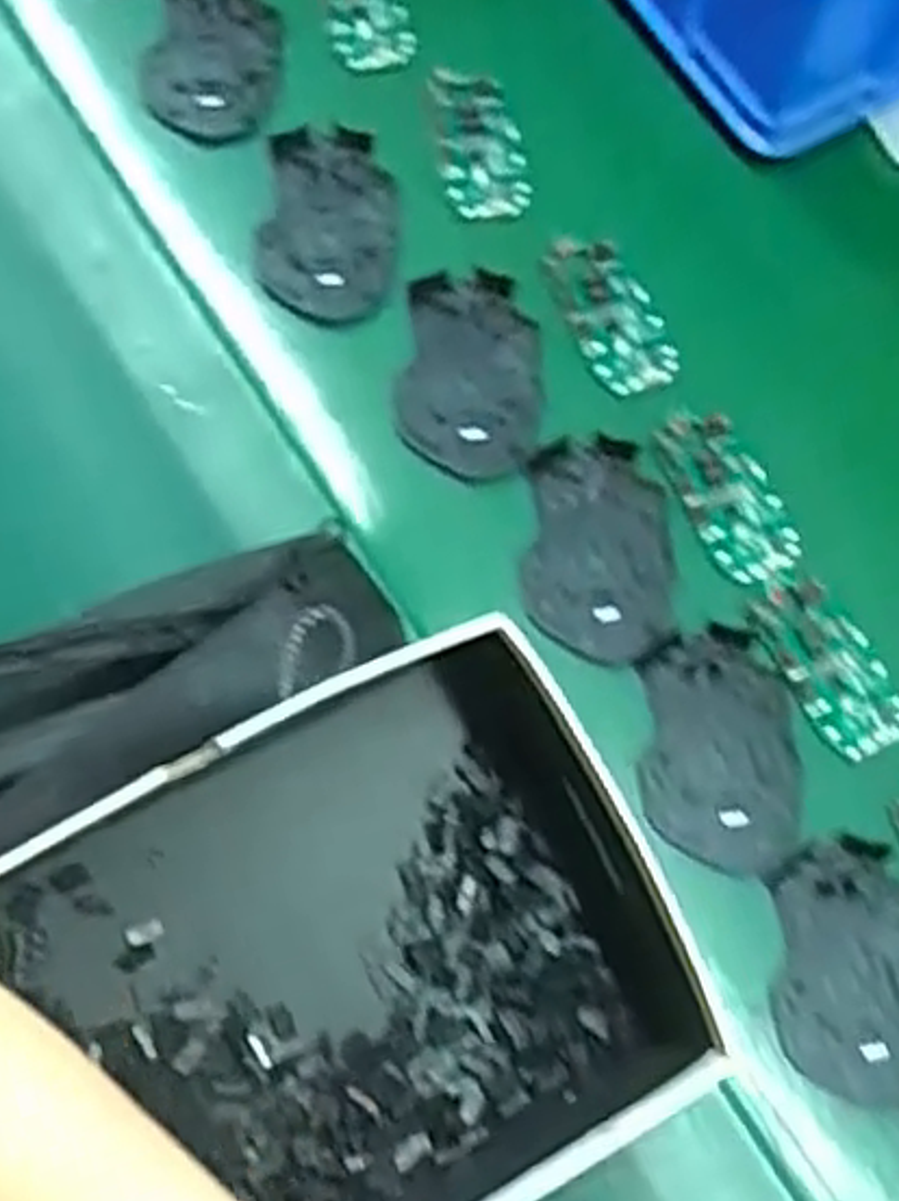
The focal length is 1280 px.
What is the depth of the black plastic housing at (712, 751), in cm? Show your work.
Edges: (722, 626), (722, 873)
Actual size ~ 11.6 cm
Size in pixels = 873 - 626 = 247 px
Depth = focal length * actual size / size in pixels = 1280 * 11.6 / 247 = 60.1 cm
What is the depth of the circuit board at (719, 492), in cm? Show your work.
Edges: (681, 414), (778, 585)
Actual size ~ 9.8 cm
Size in pixels = sqrt((778 - 681)**2 + (585 - 414)**2) = 197 px
Depth = focal length * actual size / size in pixels = 1280 * 9.8 / 197 = 63.7 cm
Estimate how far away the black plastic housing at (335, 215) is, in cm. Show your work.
Edges: (331, 127), (331, 327)
Actual size ~ 10.7 cm
Size in pixels = 327 - 127 = 200 px
Depth = focal length * actual size / size in pixels = 1280 * 10.7 / 200 = 68.5 cm
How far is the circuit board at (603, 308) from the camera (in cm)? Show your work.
Edges: (571, 238), (642, 395)
Actual size ~ 9.1 cm
Size in pixels = sqrt((642 - 571)**2 + (395 - 238)**2) = 172 px
Depth = focal length * actual size / size in pixels = 1280 * 9.1 / 172 = 67.7 cm
